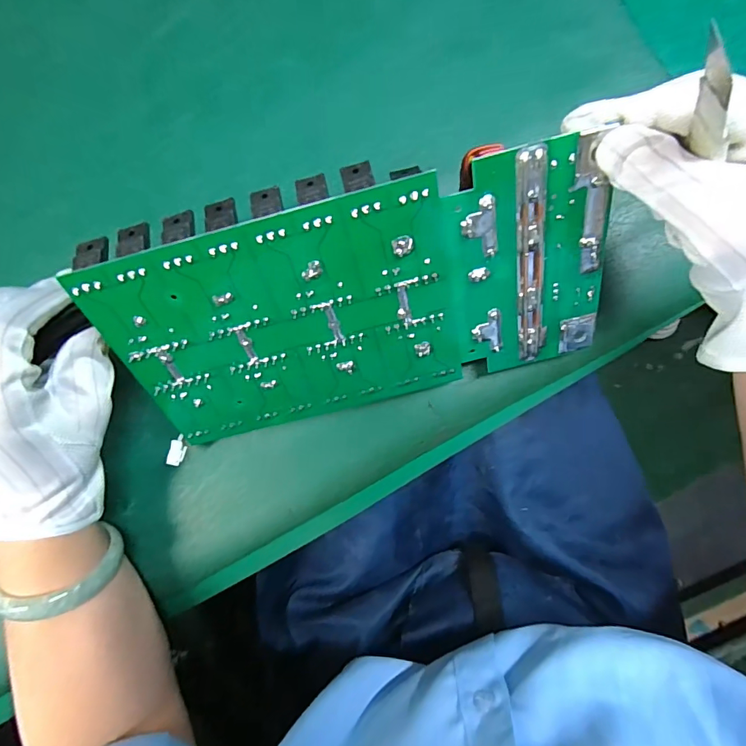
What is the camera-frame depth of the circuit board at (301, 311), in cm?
24.9
